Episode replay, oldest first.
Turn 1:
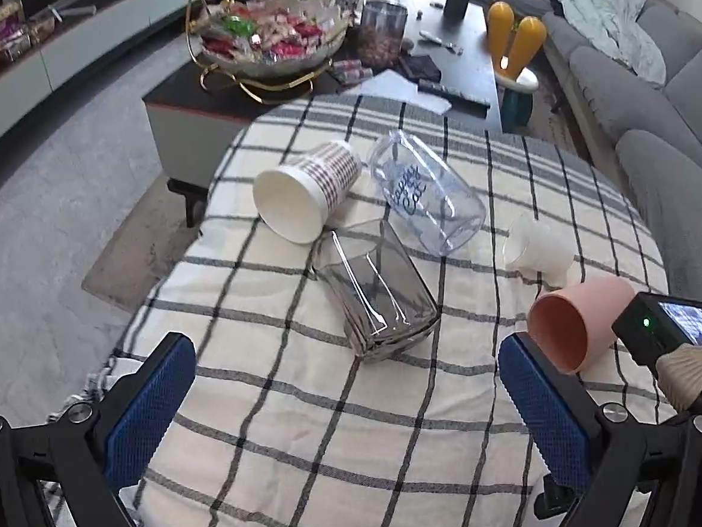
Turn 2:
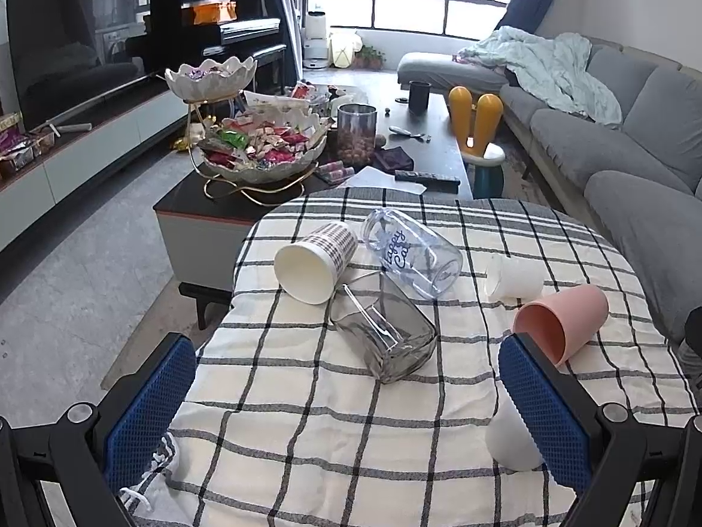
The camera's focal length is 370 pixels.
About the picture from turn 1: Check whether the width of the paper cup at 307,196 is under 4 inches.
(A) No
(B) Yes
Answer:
(B) Yes
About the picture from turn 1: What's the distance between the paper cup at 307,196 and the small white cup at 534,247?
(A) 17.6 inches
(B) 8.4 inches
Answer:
(B) 8.4 inches
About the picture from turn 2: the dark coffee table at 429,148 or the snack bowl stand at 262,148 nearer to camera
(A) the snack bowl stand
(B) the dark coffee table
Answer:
(A) the snack bowl stand
